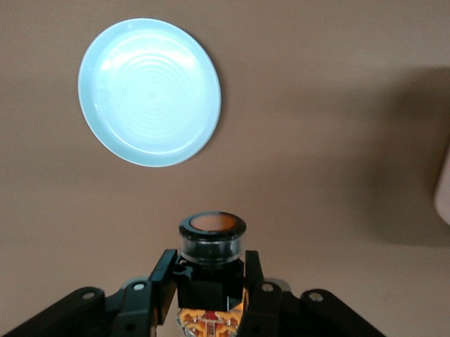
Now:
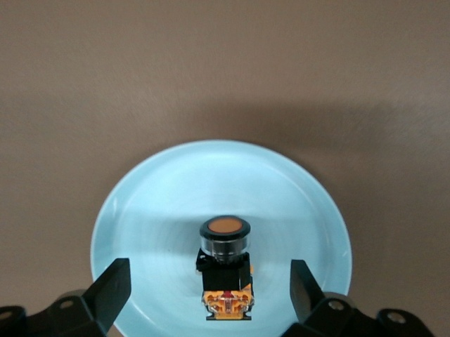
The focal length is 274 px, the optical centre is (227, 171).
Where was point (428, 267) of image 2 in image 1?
[270, 104]
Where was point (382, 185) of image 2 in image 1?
[240, 52]
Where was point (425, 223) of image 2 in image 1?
[266, 76]
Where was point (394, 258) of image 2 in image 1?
[251, 98]
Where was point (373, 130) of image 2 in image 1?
[231, 17]
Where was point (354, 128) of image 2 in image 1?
[220, 16]
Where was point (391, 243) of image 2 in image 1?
[248, 89]
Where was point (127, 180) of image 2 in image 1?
[95, 46]
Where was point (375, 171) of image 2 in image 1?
[235, 43]
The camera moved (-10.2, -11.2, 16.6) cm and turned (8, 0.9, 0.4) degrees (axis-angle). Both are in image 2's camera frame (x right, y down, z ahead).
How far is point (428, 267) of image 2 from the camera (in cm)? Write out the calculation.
Same point in image 1: (270, 104)
Lens distortion: small
Corrected for the turn = (270, 104) rotated by (-8, -0.9, -0.4) degrees = (264, 143)
Shift in x = 264 - 428 = -164 px
Pixels from centre = 264 - 227 = 37 px
Depth = (focal length * move right - pixels from centre * move ahead) / shift = (274 * (-10.2) - 37 * 16.6) / (-164) = (-2794.8 - 614.2) / (-164) = -3409 / (-164) = 20.8 cm
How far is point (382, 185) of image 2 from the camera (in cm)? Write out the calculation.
Same point in image 1: (240, 52)
Lens distortion: small
Corrected for the turn = (240, 52) rotated by (-8, -0.9, -0.4) degrees = (234, 95)
Shift in x = 234 - 382 = -148 px
Pixels from centre = 234 - 227 = 7 px
Depth = (focal length * move right - pixels from centre * move ahead) / shift = (274 * (-10.2) - 7 * 16.6) / (-148) = (-2794.8 - 116.2) / (-148) = -2911 / (-148) = 19.7 cm
